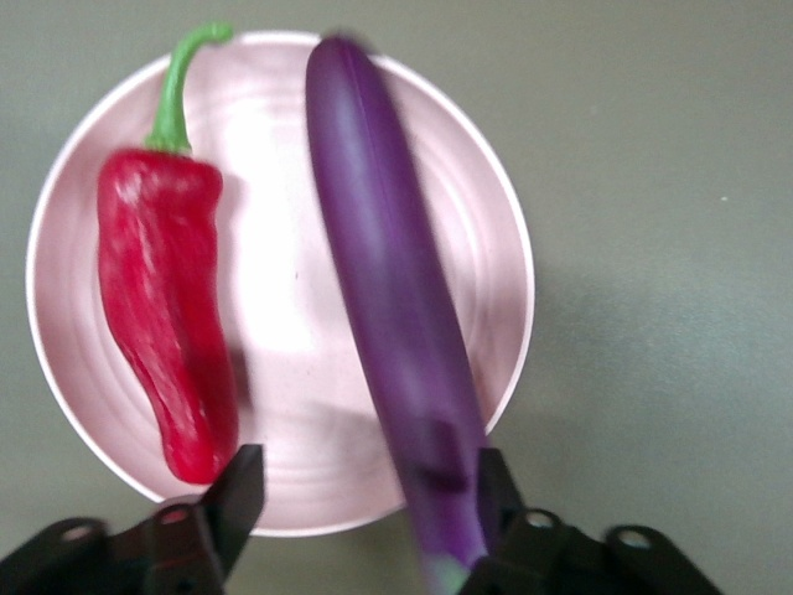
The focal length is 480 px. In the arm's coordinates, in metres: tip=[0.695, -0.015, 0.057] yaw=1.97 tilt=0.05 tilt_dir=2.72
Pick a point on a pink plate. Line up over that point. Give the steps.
Pink plate: pixel (304, 397)
Going straight down, the gripper lands at: (373, 437)
Error right in the image ≈ -0.030 m
Error up in the image ≈ 0.019 m
Image right, in the arm's axes = (cos(yaw), sin(yaw)) = (cos(1.97), sin(1.97)) = (-0.389, 0.921)
Image up, in the arm's axes = (-sin(yaw), cos(yaw)) = (-0.921, -0.389)
Move = error right × image right + error up × image up = -0.030 × (-0.389, 0.921) + 0.019 × (-0.921, -0.389) = (-0.006, -0.035) m
Goal = tip + move = (0.695, -0.015) + (-0.006, -0.035) = (0.689, -0.050) m
Distance to move = √((-0.006)² + (-0.035)²) = 0.036 m
Already lined up (within 0.02 m)? 0.036 ≥ 0.02, so no
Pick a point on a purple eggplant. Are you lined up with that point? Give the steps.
Purple eggplant: pixel (394, 290)
Going straight down, the gripper lands at: (373, 437)
Error right in the image ≈ 0.011 m
Error up in the image ≈ 0.066 m
Image right, in the arm's axes = (cos(yaw), sin(yaw)) = (cos(1.97), sin(1.97)) = (-0.389, 0.921)
Image up, in the arm's axes = (-sin(yaw), cos(yaw)) = (-0.921, -0.389)
Move = error right × image right + error up × image up = 0.011 × (-0.389, 0.921) + 0.066 × (-0.921, -0.389) = (-0.065, -0.016) m
Goal = tip + move = (0.695, -0.015) + (-0.065, -0.016) = (0.630, -0.031) m
Distance to move = √((-0.065)² + (-0.016)²) = 0.067 m
Lined up (within 0.02 m)? 0.067 ≥ 0.02, so no
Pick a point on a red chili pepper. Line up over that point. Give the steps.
Red chili pepper: pixel (157, 195)
Going straight down, the gripper lands at: (373, 437)
Error right in the image ≈ -0.074 m
Error up in the image ≈ 0.102 m
Image right, in the arm's axes = (cos(yaw), sin(yaw)) = (cos(1.97), sin(1.97)) = (-0.389, 0.921)
Image up, in the arm's axes = (-sin(yaw), cos(yaw)) = (-0.921, -0.389)
Move = error right × image right + error up × image up = -0.074 × (-0.389, 0.921) + 0.102 × (-0.921, -0.389) = (-0.065, -0.108) m
Goal = tip + move = (0.695, -0.015) + (-0.065, -0.108) = (0.630, -0.123) m
Distance to move = √((-0.065)² + (-0.108)²) = 0.126 m
Already lined up (within 0.02 m)? 0.126 ≥ 0.02, so no
